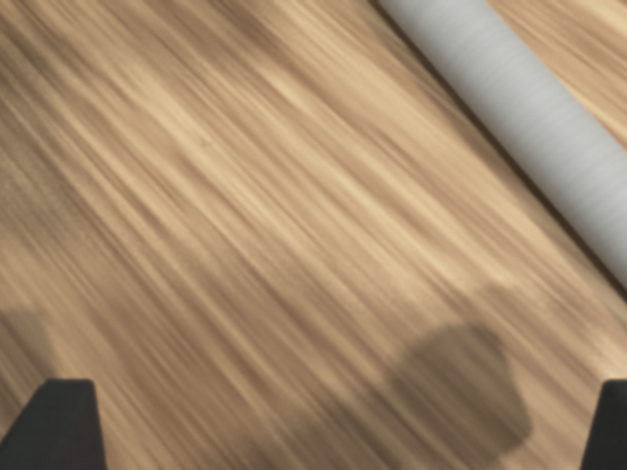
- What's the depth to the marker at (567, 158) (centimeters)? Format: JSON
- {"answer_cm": 10}
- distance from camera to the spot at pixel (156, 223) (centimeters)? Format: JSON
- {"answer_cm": 12}
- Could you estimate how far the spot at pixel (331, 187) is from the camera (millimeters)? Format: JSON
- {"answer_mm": 119}
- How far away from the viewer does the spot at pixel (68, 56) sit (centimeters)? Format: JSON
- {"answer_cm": 13}
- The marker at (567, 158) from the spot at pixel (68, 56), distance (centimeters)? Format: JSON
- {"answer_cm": 11}
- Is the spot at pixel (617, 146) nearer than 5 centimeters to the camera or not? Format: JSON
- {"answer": false}
